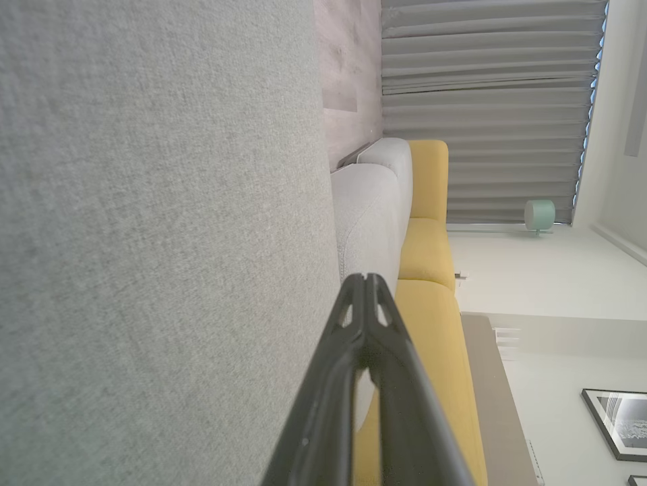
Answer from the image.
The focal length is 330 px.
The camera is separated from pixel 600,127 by 2860 millimeters.
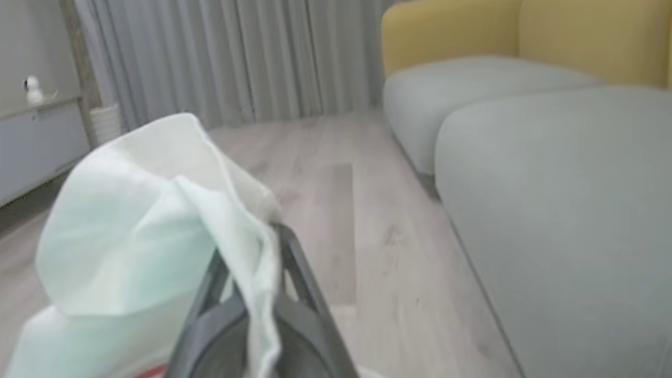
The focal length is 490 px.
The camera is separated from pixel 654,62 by 1486 millimeters.
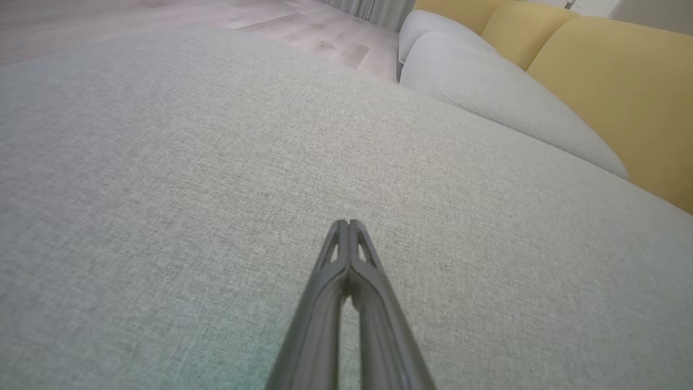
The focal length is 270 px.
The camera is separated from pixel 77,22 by 1017 millimeters.
